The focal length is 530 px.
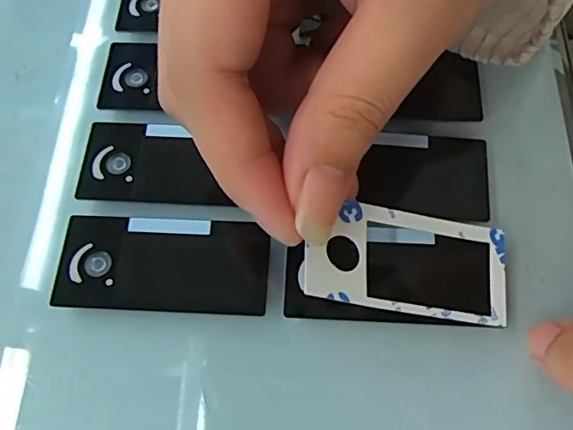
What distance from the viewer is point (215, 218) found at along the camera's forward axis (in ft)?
0.517

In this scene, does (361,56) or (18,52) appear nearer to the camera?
(361,56)

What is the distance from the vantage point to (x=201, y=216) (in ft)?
0.518

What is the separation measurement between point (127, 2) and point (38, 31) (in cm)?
135.1

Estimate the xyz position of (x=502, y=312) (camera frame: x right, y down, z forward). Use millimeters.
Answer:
(58, 26, 142)

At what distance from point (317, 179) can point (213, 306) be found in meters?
0.049

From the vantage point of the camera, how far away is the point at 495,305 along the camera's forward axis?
0.471 ft

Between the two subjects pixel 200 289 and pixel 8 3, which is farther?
pixel 8 3

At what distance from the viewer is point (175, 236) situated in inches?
6.11

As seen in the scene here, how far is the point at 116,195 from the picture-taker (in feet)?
0.531

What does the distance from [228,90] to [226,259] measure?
0.184 ft

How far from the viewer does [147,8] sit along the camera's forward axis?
0.629ft

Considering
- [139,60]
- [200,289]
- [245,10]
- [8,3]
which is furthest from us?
[8,3]

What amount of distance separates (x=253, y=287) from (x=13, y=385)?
85.4 centimetres

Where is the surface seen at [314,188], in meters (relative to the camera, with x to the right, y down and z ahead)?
(0.007, -0.006, 0.123)

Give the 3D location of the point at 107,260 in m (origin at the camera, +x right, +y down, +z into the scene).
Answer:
(-0.052, 0.013, 0.153)

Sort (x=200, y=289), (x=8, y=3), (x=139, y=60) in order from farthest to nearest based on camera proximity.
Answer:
(x=8, y=3) > (x=139, y=60) > (x=200, y=289)

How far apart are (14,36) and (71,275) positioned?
4.541 ft

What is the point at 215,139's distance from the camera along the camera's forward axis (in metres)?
0.117

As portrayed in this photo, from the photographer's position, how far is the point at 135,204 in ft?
0.525

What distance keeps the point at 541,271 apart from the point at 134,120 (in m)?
0.134

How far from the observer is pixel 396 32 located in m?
0.115

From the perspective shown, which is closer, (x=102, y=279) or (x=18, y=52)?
(x=102, y=279)
